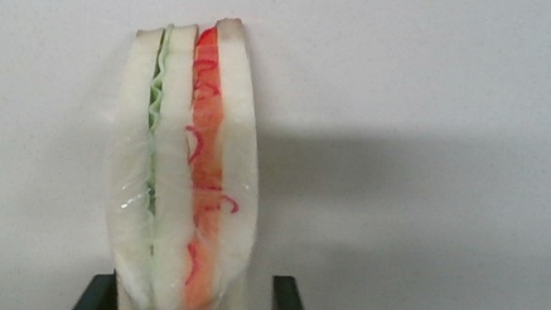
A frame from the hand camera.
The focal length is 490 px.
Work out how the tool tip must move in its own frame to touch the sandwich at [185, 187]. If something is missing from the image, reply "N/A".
left: 0.003 m, up: 0.039 m, back: 0.002 m
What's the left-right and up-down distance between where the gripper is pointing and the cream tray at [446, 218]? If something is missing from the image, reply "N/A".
N/A
